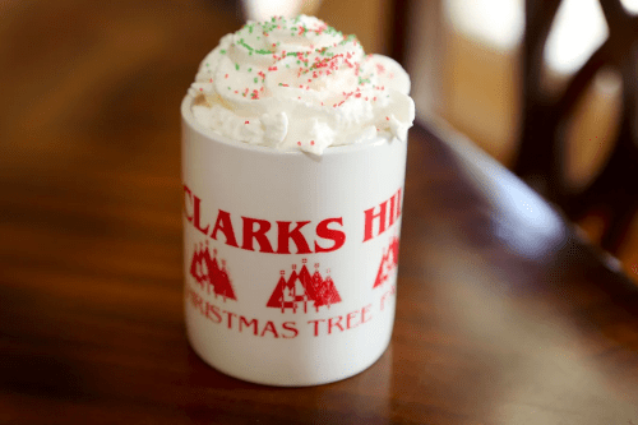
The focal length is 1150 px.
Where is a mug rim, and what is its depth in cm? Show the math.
Pixel: (273, 151)
Opposite edges: (184, 120), (398, 141)
Size in the image = √((398 - 184)² + (141 - 120)²) = 215 px
True size ≈ 8.1 cm
Depth = focal length · true size / size in the image = 1150 · 8.1 / 215 = 43.3 cm
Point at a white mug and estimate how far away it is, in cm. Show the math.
Pixel: (289, 254)
Opposite edges: (273, 149), (306, 384)
Size in the image = √((306 - 273)² + (384 - 149)²) = 237 px
True size ≈ 9.0 cm
Depth = focal length · true size / size in the image = 1150 · 9.0 / 237 = 43.7 cm
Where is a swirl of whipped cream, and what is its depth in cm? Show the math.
Pixel: (299, 87)
Opposite edges: (197, 77), (411, 100)
Size in the image = √((411 - 197)² + (100 - 77)²) = 215 px
True size ≈ 8.1 cm
Depth = focal length · true size / size in the image = 1150 · 8.1 / 215 = 43.3 cm
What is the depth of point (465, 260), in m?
0.542
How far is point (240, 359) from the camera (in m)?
0.452
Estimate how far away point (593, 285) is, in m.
0.522
